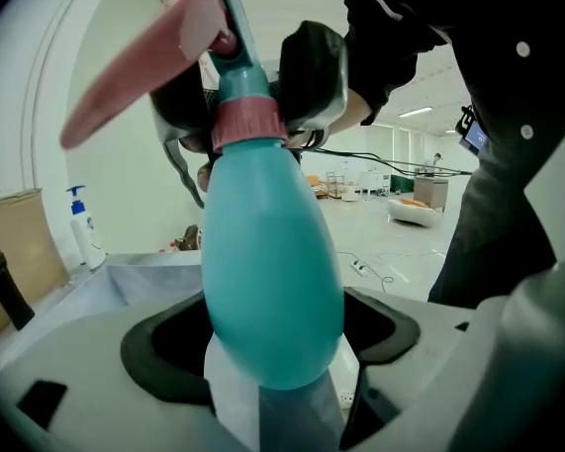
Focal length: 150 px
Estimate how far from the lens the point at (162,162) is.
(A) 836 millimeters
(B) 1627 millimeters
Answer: A
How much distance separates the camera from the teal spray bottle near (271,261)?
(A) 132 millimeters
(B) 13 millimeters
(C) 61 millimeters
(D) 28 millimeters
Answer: C
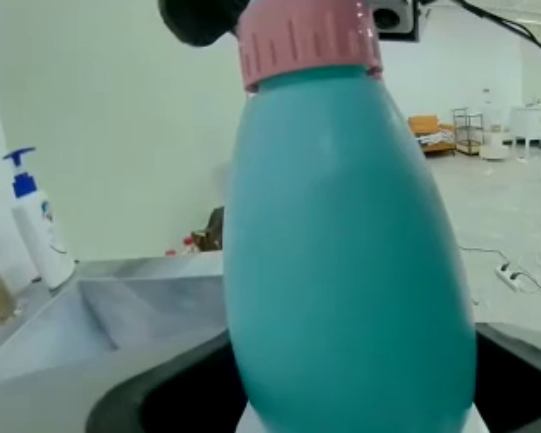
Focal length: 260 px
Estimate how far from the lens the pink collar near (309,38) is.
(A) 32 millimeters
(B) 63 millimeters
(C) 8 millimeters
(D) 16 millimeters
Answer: B
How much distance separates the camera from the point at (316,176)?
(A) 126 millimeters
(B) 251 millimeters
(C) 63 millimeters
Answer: C
